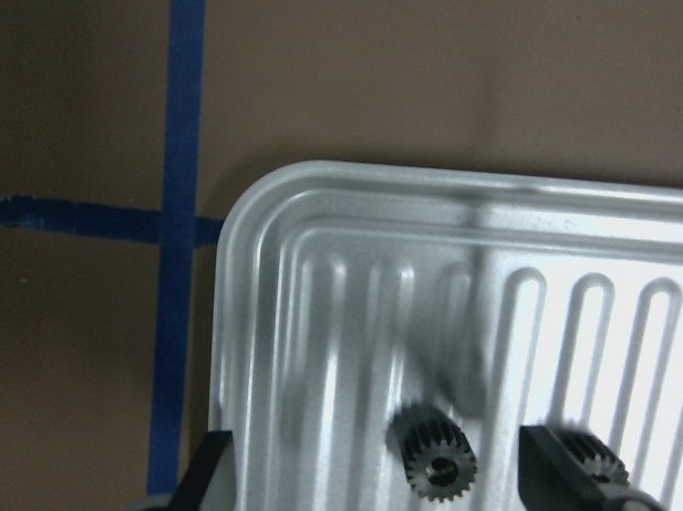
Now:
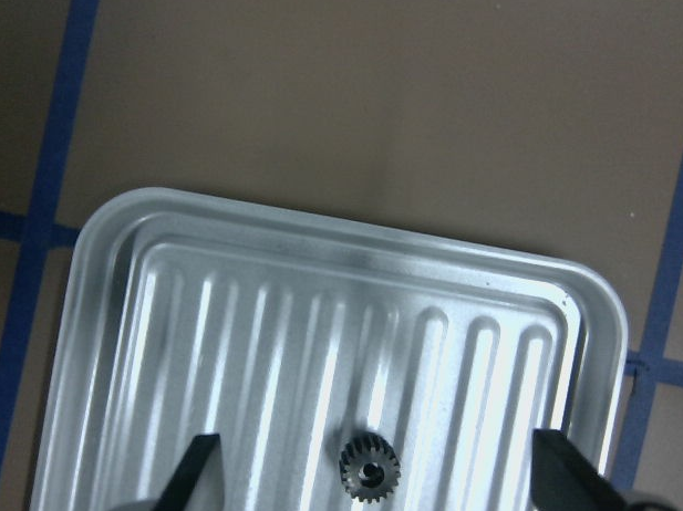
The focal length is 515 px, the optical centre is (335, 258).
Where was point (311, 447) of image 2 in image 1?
[509, 453]
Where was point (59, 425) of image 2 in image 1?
hidden
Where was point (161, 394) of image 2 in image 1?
[329, 405]
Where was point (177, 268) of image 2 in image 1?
[335, 258]
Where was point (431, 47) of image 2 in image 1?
out of view
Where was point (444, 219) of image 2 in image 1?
[670, 165]
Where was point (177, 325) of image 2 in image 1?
[341, 326]
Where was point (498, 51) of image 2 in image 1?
out of view
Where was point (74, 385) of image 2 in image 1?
[231, 403]
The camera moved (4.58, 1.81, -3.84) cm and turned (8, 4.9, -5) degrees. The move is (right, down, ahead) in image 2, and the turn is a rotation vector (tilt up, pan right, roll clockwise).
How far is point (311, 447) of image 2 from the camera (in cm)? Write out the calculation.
Same point in image 1: (509, 453)
Lens distortion: small
With the camera's turn undone = (509, 453) rotated by (-8, -4.9, 5) degrees = (450, 548)
Disparity in x = 450 - 311 = 139 px
Pixels from centre = 450 - 335 = 115 px
Depth = (focal length * move right - pixels from centre * move ahead) / disparity = (515 * 4.58 - 115 * (-3.84)) / 139 = (2358.7 - (-441.6)) / 139 = 2800.3 / 139 = 20.1 cm
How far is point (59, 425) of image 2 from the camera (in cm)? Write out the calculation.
Same point in image 1: hidden, so can't triangulate
Depth: about 19.2 cm
